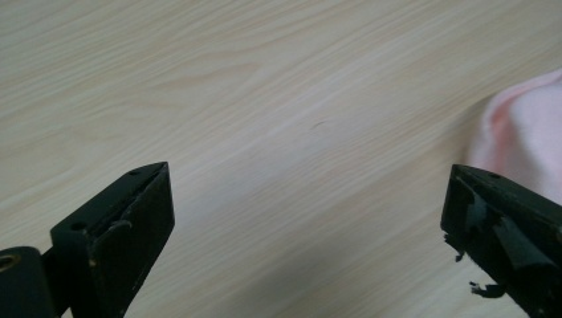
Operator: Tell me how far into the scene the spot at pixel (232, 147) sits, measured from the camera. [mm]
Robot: 166 millimeters
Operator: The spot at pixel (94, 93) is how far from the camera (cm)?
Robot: 18.6 centimeters
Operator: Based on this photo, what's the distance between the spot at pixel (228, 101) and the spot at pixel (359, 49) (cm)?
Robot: 9.3 centimeters
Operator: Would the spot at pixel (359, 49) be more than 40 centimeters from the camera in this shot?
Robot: no
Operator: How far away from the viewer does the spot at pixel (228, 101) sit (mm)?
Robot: 178 millimeters
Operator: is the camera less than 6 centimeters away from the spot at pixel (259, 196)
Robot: no
